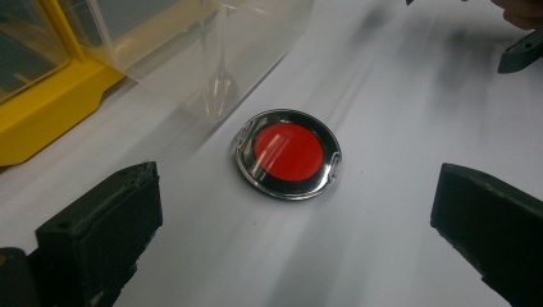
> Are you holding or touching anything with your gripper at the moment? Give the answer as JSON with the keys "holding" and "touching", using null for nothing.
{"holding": null, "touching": null}
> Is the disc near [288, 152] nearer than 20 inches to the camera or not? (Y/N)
Y.
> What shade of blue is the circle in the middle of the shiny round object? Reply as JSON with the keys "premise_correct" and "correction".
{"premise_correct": false, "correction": "The circle in the middle of the shiny round object is red, not blue."}
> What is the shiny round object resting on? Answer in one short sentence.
It is resting on a white surface.
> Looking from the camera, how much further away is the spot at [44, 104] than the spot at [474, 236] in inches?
2.7
